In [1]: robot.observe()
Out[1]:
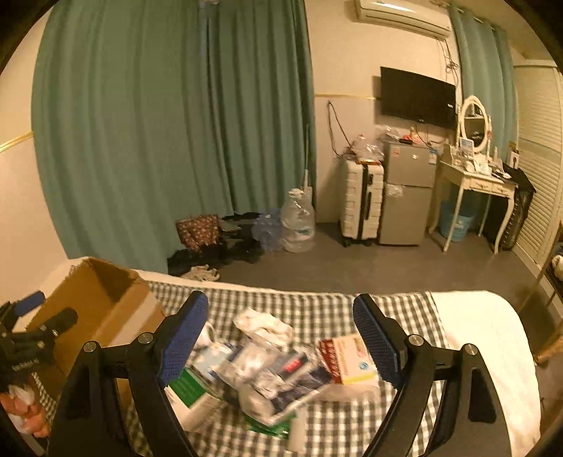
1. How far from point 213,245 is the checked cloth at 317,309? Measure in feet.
The distance from the checked cloth at 317,309 to point 213,245 is 4.0 ft.
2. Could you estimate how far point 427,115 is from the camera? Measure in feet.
In this image, the depth of point 427,115 is roughly 4.2 ft.
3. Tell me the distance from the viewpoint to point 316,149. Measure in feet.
In camera coordinates, point 316,149 has a depth of 5.6 ft.
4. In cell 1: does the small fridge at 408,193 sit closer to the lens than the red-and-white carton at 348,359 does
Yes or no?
no
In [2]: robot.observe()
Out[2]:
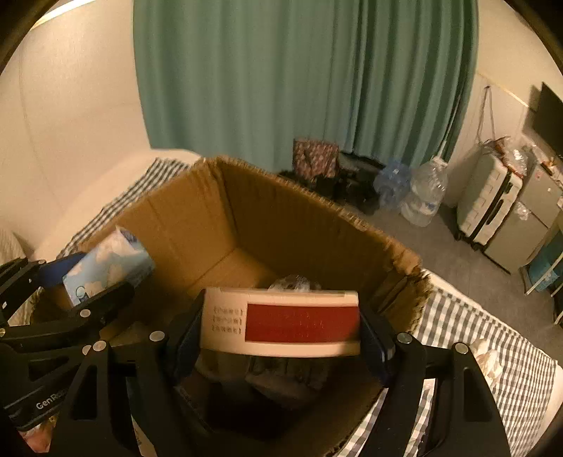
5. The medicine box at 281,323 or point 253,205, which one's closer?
Of point 253,205 and the medicine box at 281,323, the shallower in depth is the medicine box at 281,323.
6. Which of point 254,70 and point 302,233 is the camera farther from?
Of point 254,70 and point 302,233, the one with the larger depth is point 254,70.
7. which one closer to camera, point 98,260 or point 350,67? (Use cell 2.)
Of point 350,67 and point 98,260, the one nearer the lens is point 98,260.
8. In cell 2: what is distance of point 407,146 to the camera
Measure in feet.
From where the picture was taken, point 407,146 is about 4.8 ft away.
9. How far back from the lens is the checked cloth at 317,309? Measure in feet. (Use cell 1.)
The range from the camera to the checked cloth at 317,309 is 1.3 ft.
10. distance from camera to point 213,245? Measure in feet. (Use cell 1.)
From where the picture was taken, point 213,245 is about 4.8 ft away.
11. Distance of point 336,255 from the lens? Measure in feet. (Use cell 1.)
Measured from the camera, point 336,255 is 5.1 ft away.
